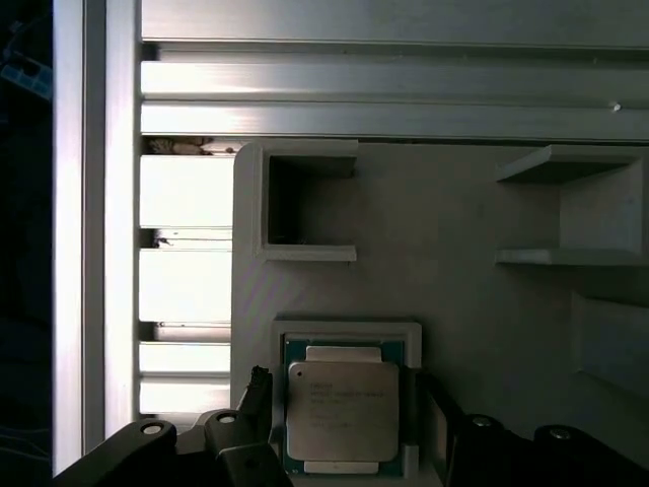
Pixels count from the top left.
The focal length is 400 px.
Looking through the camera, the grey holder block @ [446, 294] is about 16.5cm away.
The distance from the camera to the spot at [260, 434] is 10.1cm.
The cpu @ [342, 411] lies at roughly 15.0cm from the camera.
